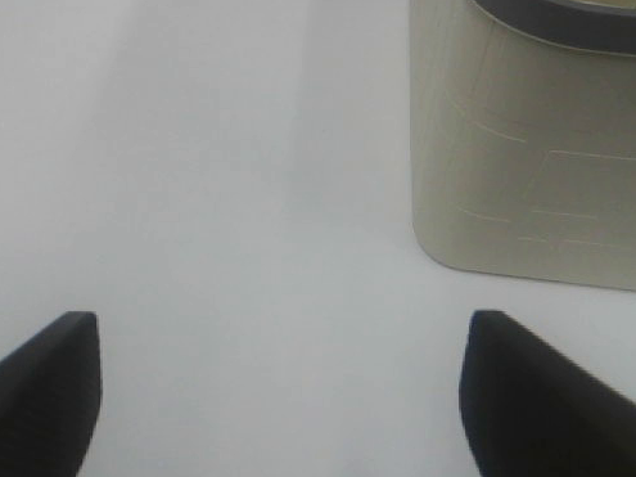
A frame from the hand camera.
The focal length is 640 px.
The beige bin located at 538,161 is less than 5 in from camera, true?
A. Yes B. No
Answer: B.
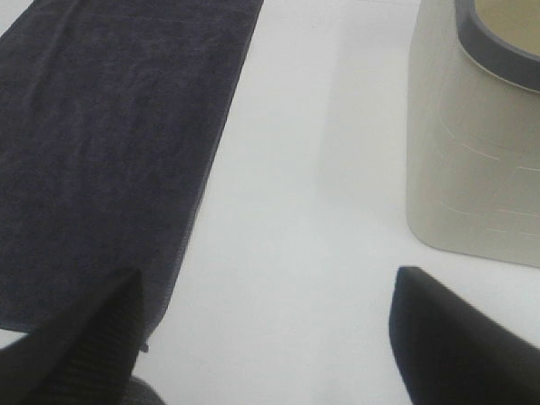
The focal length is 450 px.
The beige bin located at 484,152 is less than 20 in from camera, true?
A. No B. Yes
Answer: B.
